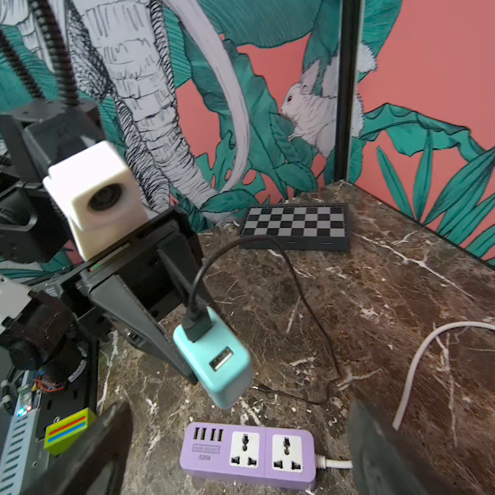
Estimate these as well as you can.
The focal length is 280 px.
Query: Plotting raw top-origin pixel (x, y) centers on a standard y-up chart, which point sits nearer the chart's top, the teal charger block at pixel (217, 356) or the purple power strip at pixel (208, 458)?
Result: the purple power strip
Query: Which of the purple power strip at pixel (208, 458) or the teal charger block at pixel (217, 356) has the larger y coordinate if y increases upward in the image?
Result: the teal charger block
